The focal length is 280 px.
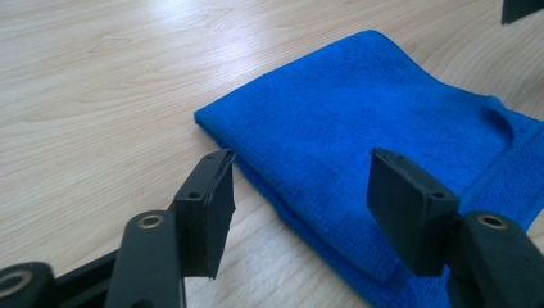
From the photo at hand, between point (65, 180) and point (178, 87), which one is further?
point (178, 87)

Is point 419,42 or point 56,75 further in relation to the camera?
point 419,42

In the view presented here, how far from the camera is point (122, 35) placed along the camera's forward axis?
0.228m

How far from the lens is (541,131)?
0.508 ft

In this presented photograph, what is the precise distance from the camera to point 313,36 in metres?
0.245

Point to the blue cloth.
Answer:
[377, 143]

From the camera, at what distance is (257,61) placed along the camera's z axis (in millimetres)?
218

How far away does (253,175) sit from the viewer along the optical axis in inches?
5.80

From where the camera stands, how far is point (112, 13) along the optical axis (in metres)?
0.247

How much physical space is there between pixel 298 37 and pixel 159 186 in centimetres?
17.3

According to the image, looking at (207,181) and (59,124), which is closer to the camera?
(207,181)

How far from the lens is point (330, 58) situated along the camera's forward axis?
18.9cm

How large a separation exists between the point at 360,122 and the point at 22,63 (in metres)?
0.238

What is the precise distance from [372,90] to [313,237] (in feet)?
0.345

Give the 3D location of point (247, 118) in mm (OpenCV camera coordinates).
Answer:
(-14, -20, 157)

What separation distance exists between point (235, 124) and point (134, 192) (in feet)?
0.206

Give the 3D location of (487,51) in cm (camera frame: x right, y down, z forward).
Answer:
(19.6, -9.4, 25.1)

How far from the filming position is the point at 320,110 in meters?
0.166
